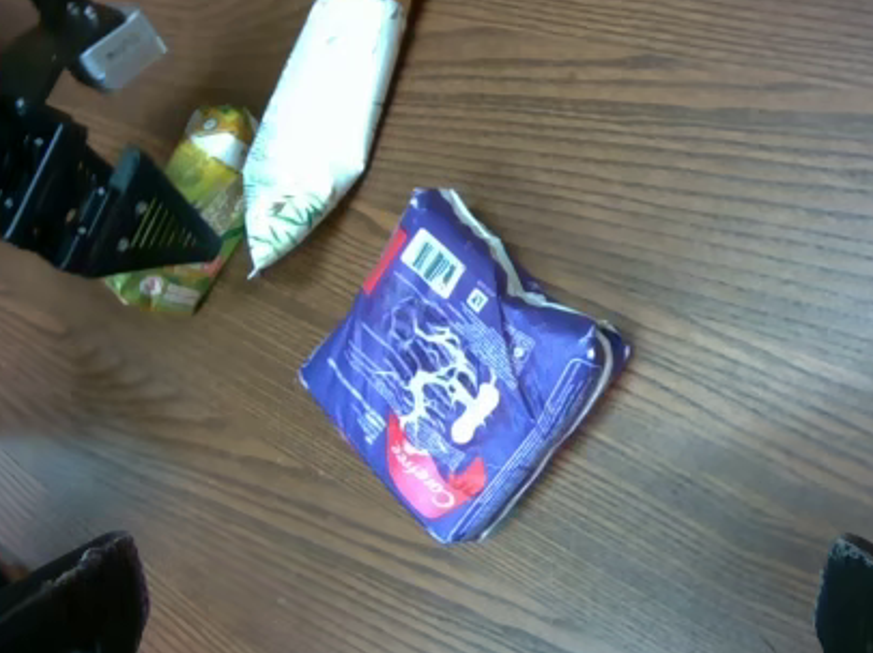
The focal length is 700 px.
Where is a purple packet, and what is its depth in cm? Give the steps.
Pixel: (463, 370)
Opposite edges: (360, 292), (549, 455)
Size in the image = √((549 − 360)² + (455 − 292)²) = 250 px
Actual size ≈ 12.1 cm
Depth = focal length × actual size / size in the image = 700 × 12.1 / 250 = 33.9 cm
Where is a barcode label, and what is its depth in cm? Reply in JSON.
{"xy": [428, 258], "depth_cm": 33.2}
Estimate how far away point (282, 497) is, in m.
0.432
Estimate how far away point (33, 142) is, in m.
0.330
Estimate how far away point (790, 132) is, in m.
0.324
